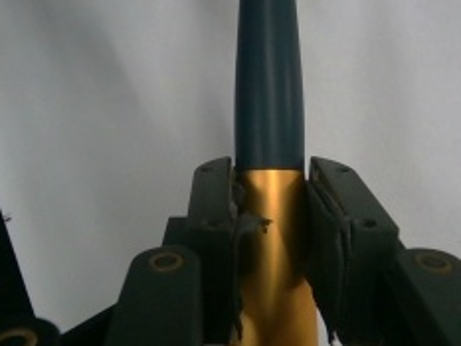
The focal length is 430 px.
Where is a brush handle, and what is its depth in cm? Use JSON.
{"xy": [268, 86], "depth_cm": 9.5}
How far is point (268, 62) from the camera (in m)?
0.10
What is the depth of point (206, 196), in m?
0.09
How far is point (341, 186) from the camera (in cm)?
9.0
